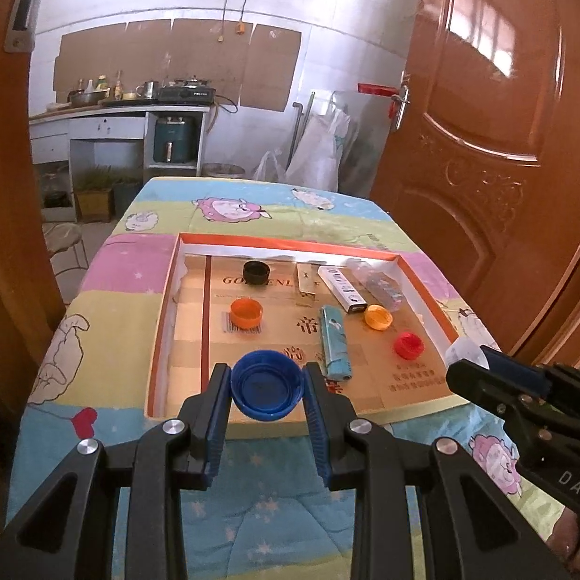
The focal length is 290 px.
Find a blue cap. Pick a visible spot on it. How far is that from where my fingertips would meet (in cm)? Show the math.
Where the fingertips would meet: at (268, 372), depth ~ 13.1 cm
Blue cap: at (267, 385), depth ~ 11.8 cm
Forward = object depth - fingertip depth = 11.8 - 13.1 = -1.3 cm
Right of the fingertips ~ 0.0 cm
Down from the fingertips ~ 0.2 cm
Total distance = sqrt(forward**2 + right**2 + down**2) = sqrt((-1.3)**2 + 0.0**2 + 0.2**2) = 1.3 cm
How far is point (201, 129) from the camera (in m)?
1.362
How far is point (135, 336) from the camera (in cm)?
23.5
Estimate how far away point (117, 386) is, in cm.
19.4
